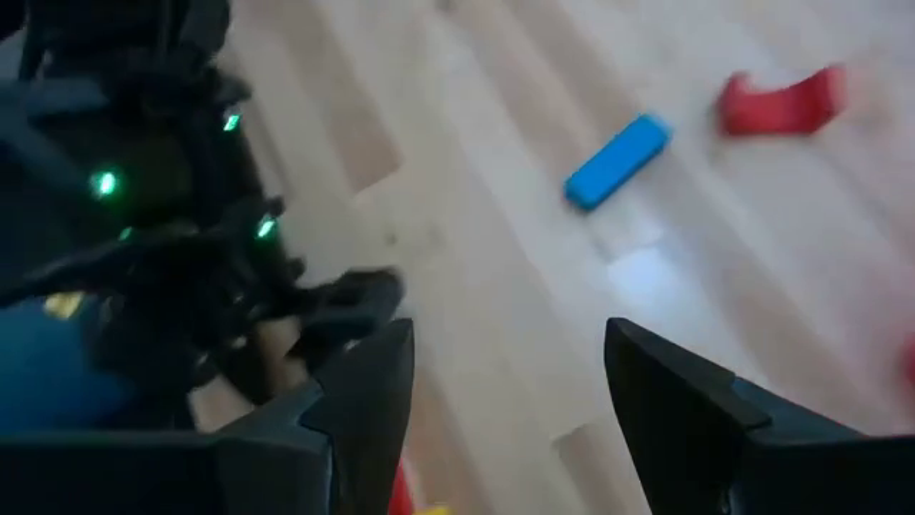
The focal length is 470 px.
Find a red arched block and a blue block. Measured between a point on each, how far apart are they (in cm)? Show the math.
Red arched block: at (792, 109), depth ≈ 29.4 cm
Blue block: at (639, 142), depth ≈ 30.8 cm
Gap in the image plane ≈ 9.5 cm
Depth gap = 30.8 - 29.4 = 1.4 cm
Total distance = √(gap in the image plane² + depth gap²) = √(9.5² + 1.4²) = 9.6 cm
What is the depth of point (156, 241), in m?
0.184
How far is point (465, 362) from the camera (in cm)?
31.4
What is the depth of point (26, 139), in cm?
15.2
